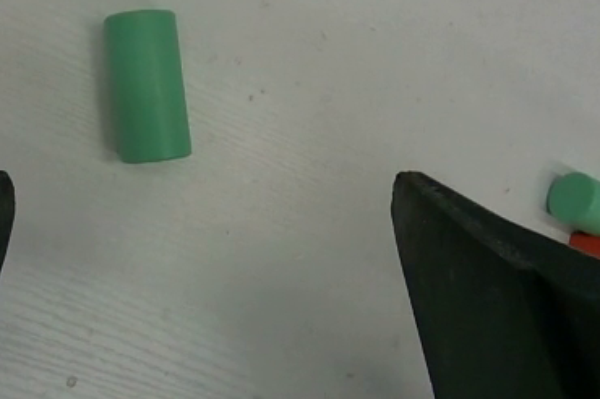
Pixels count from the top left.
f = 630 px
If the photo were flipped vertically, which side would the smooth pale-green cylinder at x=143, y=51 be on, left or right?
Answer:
left
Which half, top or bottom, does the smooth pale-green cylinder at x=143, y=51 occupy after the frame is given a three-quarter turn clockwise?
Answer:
bottom
